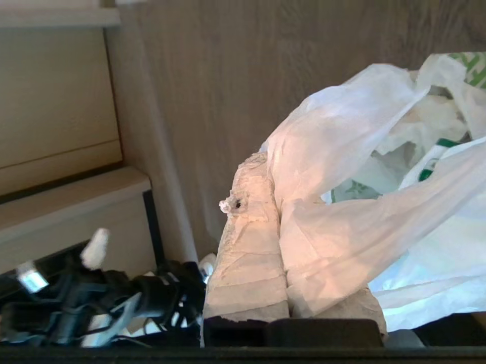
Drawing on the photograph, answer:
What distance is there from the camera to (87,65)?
6.359 feet

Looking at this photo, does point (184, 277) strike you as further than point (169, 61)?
No

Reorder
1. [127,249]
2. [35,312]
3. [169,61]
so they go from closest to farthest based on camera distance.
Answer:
[35,312]
[169,61]
[127,249]

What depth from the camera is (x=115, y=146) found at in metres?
2.203

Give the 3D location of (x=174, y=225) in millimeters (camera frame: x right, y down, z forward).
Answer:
(-404, 256, 1949)

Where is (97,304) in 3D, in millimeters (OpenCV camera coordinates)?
(-269, 227, 604)

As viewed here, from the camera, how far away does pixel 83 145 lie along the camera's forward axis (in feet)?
6.801

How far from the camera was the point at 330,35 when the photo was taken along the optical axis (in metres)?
0.753

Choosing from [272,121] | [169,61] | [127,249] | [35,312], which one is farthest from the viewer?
[127,249]

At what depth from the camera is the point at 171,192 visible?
1823 mm

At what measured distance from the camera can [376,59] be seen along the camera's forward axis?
686mm

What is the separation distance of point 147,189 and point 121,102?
1.827ft

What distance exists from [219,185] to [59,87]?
1.213m

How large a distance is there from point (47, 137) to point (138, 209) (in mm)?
671

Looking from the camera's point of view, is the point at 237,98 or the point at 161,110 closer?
the point at 237,98

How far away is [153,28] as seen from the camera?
1.414m

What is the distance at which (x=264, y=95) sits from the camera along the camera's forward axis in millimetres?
984

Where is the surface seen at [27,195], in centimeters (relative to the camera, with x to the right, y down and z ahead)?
(-125.9, 8.1, 191.3)

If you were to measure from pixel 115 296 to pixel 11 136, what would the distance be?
1.638 metres

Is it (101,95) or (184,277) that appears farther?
(101,95)

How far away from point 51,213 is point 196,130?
3.189 feet

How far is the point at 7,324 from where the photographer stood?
53.3 centimetres

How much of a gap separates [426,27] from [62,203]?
6.027ft
